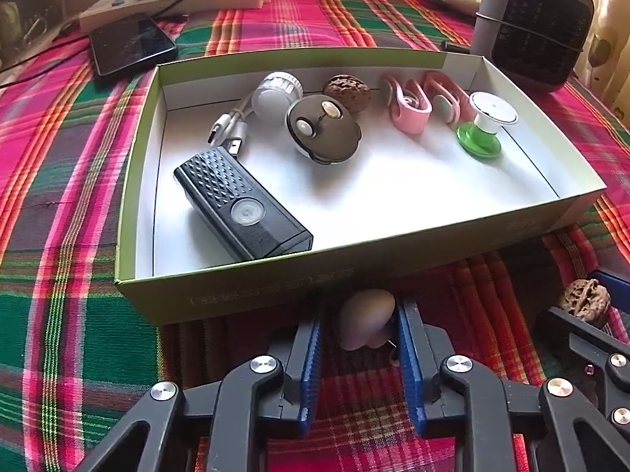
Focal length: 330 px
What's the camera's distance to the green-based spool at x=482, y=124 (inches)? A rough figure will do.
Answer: 8 inches
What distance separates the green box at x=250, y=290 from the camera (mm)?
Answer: 107 millimetres
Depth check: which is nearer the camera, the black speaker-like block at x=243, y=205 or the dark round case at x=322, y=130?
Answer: the black speaker-like block
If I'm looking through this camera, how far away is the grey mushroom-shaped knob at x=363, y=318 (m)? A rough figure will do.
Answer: 0.11 metres
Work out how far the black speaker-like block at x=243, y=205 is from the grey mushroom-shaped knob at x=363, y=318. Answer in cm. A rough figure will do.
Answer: 6 centimetres
